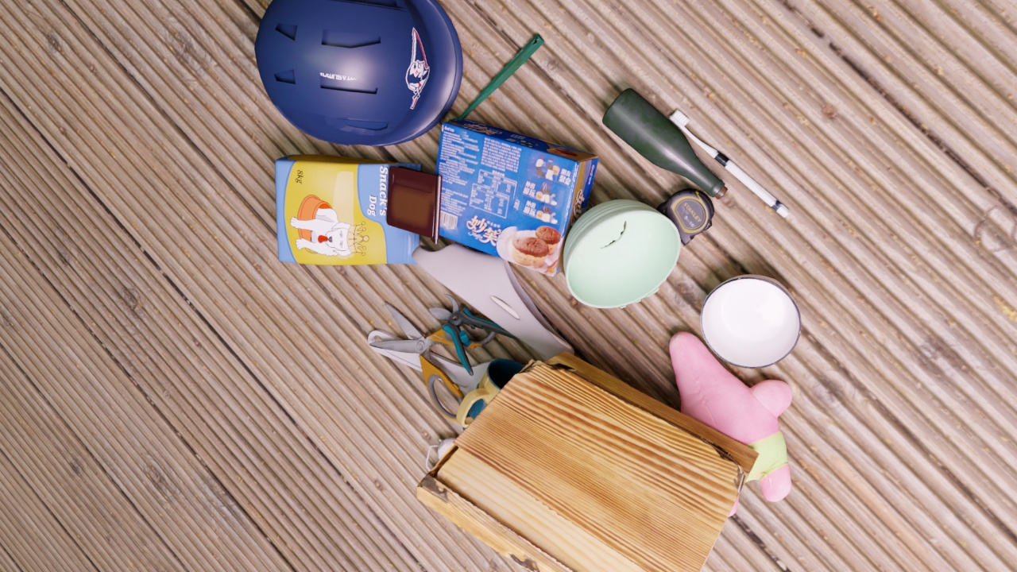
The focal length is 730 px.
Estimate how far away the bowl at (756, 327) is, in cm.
89.3
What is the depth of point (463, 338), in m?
1.04
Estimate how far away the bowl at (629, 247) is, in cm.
92.1
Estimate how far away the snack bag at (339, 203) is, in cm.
108.6
